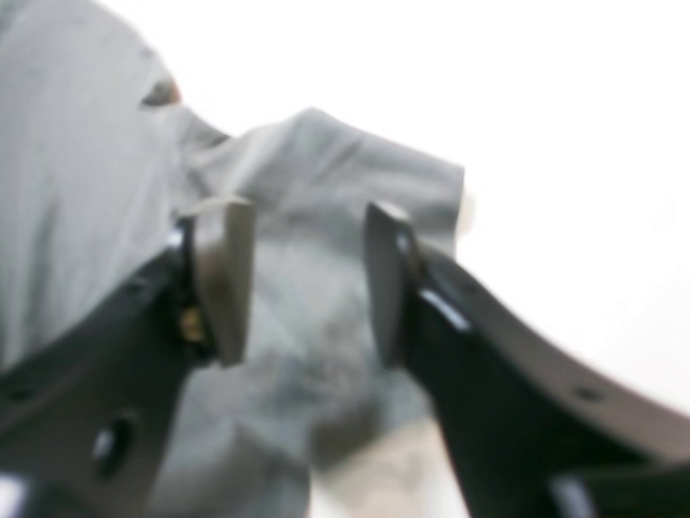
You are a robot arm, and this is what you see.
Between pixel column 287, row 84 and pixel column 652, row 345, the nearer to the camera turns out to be pixel column 652, row 345.
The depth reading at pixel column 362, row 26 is 23.7 cm.
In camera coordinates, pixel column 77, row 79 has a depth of 27.4 cm.
